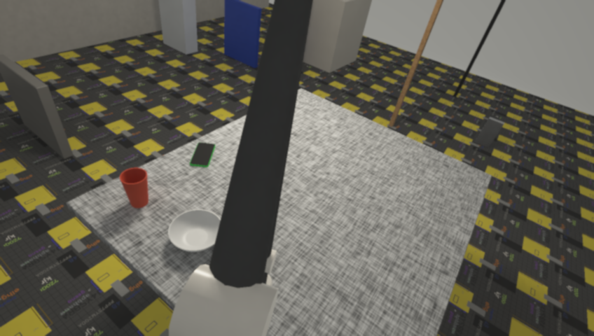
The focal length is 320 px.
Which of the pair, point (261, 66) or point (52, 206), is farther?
point (52, 206)

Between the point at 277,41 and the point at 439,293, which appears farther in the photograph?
the point at 439,293

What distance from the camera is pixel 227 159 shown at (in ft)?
4.045

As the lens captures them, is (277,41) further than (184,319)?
Yes

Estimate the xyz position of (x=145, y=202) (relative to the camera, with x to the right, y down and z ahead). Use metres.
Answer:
(-0.473, 0.108, 0.991)

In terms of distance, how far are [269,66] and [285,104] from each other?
42 mm

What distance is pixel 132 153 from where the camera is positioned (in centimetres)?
211.5

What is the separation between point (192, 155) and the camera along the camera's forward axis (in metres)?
1.221

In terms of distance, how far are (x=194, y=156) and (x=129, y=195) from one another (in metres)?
0.308

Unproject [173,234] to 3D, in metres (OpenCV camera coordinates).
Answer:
(-0.351, 0.190, 0.903)

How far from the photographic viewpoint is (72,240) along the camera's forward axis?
1.561m

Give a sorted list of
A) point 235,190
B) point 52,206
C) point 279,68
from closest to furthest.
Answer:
point 235,190 < point 279,68 < point 52,206

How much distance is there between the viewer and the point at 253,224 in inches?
9.29

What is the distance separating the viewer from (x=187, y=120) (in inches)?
98.71

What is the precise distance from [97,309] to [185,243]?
76.9 centimetres

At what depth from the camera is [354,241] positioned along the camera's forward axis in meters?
1.016

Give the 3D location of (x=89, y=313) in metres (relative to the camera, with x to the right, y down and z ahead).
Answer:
(-0.860, 0.605, 1.316)

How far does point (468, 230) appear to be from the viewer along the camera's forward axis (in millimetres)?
1132

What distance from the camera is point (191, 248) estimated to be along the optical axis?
902mm

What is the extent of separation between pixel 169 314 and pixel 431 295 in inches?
42.13

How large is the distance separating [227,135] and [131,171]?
0.469 m

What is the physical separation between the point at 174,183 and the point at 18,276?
948mm

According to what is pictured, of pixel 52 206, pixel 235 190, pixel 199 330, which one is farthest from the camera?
pixel 52 206
